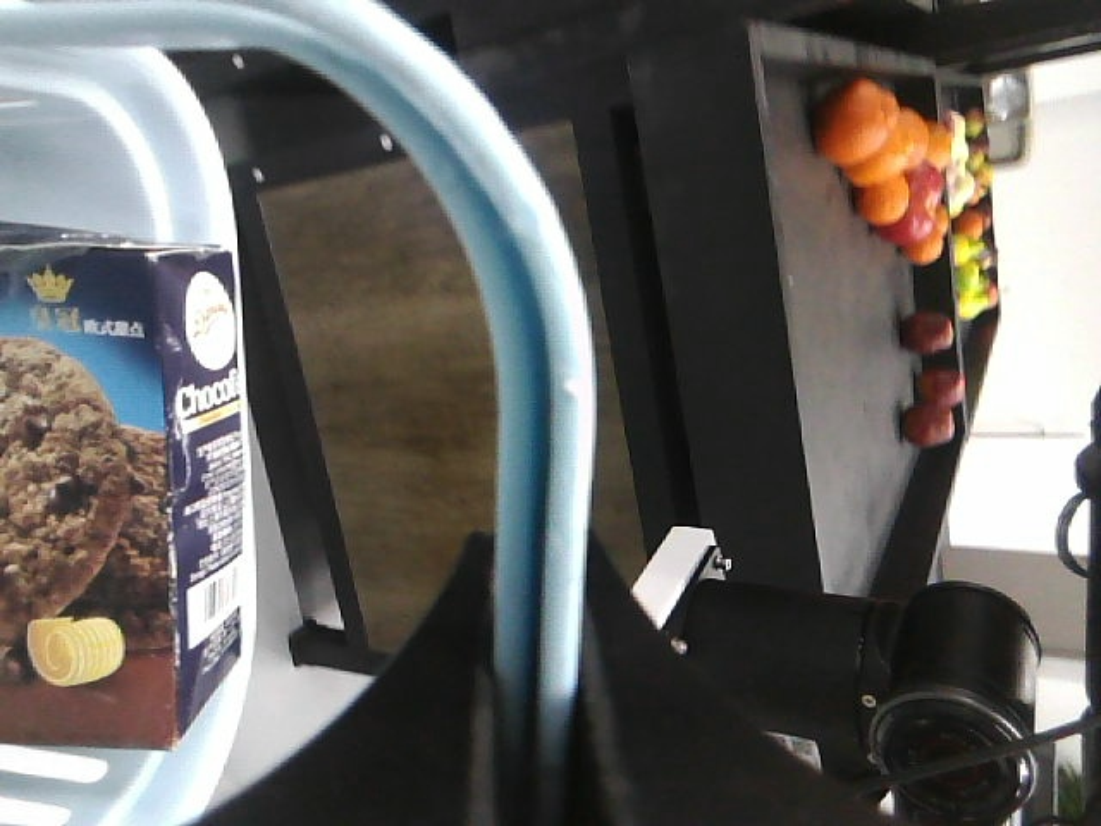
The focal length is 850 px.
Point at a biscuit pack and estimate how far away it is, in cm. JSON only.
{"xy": [121, 374], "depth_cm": 20.5}
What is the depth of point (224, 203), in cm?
24.9
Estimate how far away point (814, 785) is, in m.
0.062
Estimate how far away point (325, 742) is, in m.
0.069
